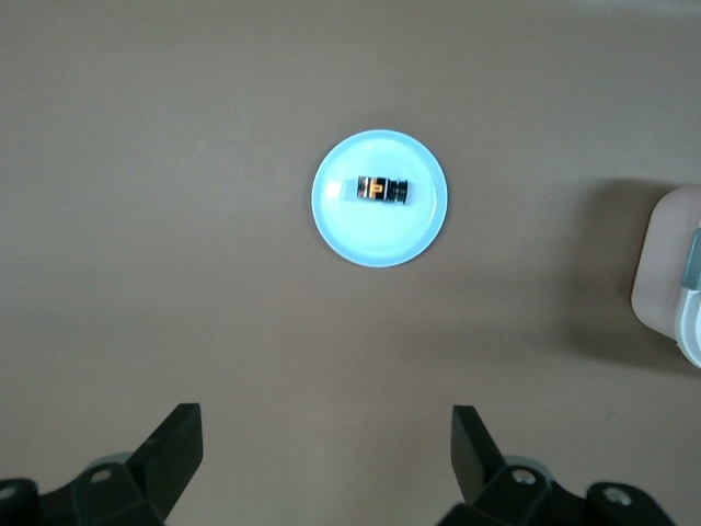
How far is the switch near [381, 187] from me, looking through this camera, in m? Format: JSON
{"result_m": 0.561}
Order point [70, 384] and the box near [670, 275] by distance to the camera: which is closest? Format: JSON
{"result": "box near [670, 275]"}
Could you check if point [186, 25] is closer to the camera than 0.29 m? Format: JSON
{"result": false}
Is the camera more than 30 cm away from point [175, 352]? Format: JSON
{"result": true}
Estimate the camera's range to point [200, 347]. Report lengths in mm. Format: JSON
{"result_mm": 640}
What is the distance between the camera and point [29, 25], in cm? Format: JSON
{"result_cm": 60.1}
